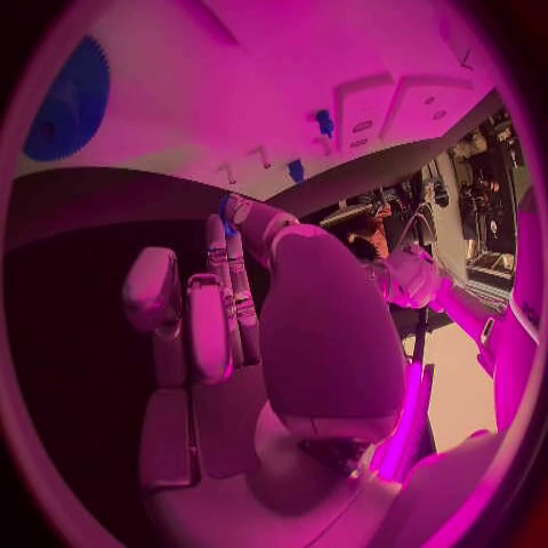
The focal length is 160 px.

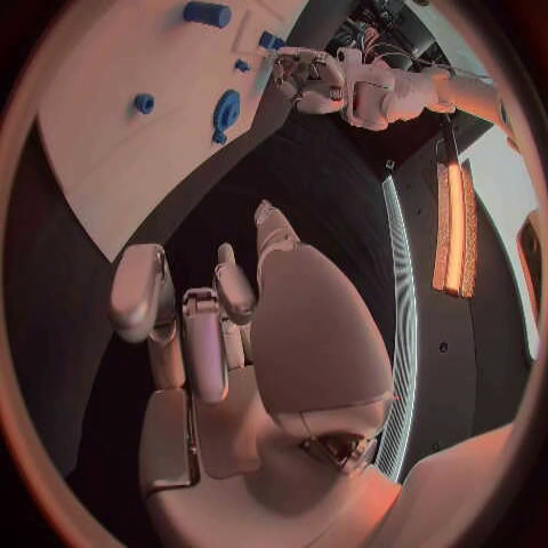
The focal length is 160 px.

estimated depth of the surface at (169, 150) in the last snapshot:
15 centimeters.
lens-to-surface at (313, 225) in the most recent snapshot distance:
99 centimeters.
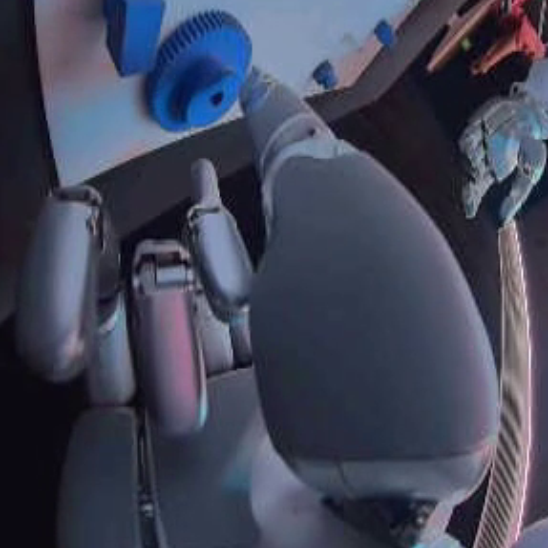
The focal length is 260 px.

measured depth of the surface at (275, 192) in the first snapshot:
29 centimeters.
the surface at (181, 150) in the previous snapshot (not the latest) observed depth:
17 centimeters.
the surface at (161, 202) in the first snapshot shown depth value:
17 centimeters.
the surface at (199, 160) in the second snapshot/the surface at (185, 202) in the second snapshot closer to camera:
The surface at (199, 160) in the second snapshot.
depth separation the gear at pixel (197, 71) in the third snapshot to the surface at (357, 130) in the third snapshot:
103 centimeters.
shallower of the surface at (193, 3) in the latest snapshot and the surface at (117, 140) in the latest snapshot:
The surface at (193, 3) in the latest snapshot.
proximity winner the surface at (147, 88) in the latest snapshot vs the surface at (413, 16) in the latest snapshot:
The surface at (147, 88) in the latest snapshot.
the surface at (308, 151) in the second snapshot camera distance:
126 centimeters.
